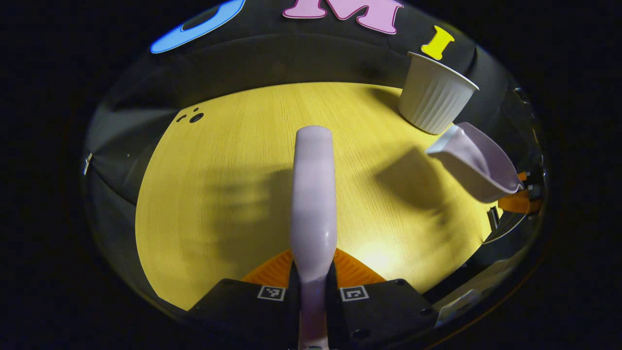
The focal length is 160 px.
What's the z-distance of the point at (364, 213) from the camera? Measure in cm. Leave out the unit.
23.0
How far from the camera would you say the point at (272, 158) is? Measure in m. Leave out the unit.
0.288
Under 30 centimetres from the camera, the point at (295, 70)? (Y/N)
N
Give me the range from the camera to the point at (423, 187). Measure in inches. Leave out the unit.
9.9
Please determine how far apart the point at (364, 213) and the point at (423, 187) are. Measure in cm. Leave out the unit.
15.1
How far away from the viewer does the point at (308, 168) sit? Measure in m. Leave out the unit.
0.124
